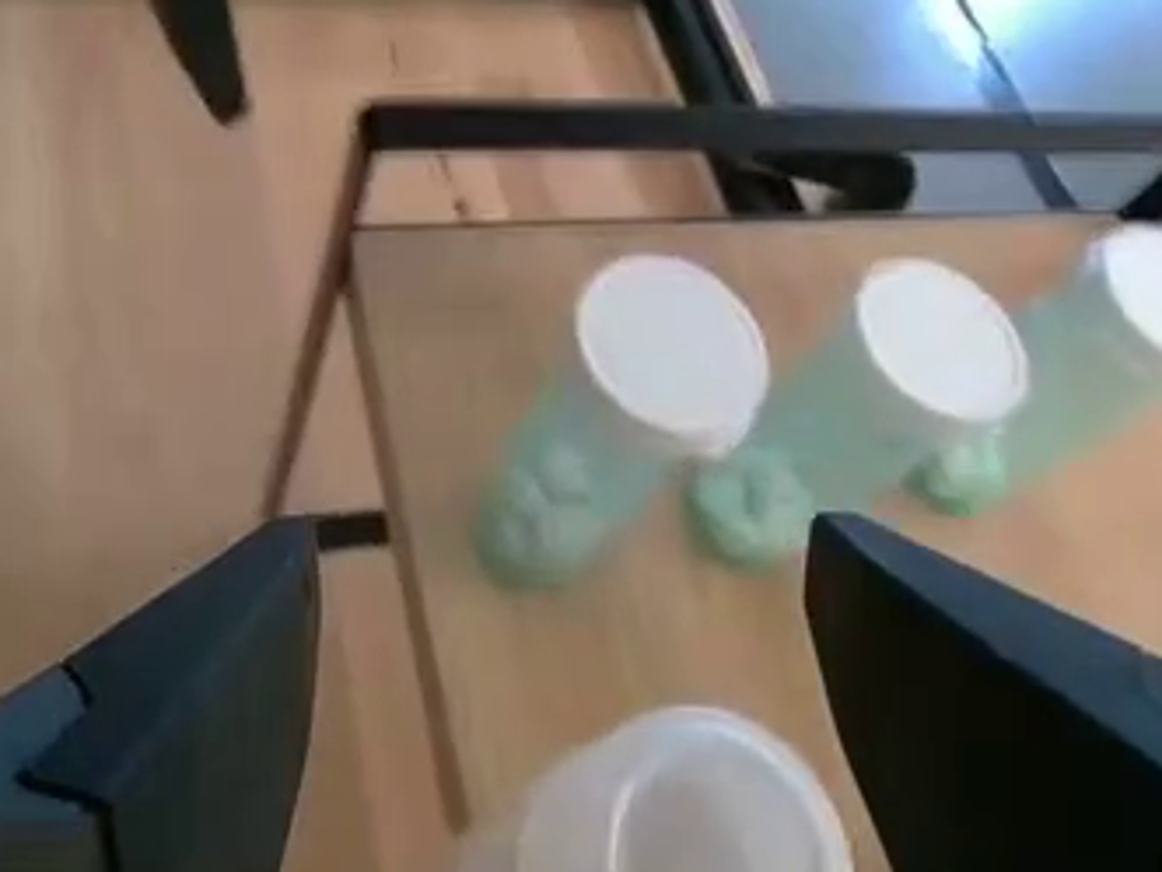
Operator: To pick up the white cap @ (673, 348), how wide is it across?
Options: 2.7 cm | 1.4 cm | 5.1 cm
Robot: 2.7 cm
